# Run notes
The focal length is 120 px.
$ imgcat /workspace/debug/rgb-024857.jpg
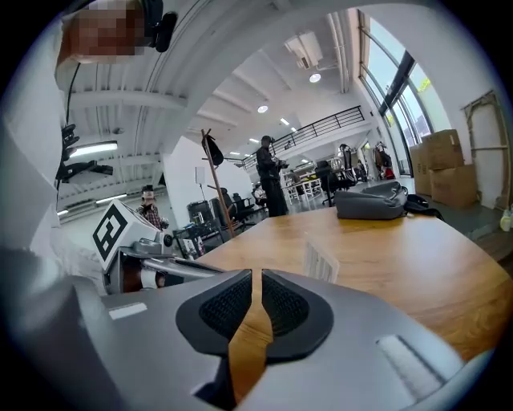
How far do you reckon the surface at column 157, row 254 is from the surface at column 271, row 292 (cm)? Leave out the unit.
14.1
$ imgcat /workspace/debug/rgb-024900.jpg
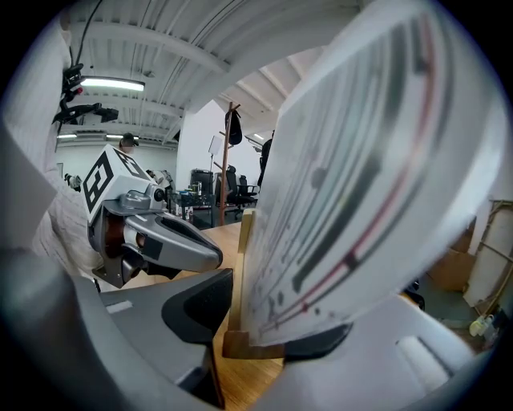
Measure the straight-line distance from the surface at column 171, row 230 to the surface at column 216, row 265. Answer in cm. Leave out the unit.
5.9
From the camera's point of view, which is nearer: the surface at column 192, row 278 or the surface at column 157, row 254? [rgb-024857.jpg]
surface at column 192, row 278
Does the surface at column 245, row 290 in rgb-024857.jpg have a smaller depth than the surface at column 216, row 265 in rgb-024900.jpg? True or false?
True
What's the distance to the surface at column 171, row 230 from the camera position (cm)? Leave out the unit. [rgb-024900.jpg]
11.0
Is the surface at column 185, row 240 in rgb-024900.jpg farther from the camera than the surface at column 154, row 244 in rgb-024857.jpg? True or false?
False
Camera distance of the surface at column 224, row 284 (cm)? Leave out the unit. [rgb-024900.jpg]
7.6
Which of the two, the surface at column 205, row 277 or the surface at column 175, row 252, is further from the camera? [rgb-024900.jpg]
surface at column 175, row 252
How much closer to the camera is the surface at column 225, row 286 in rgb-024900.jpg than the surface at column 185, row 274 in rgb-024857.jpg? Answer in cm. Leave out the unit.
2.3
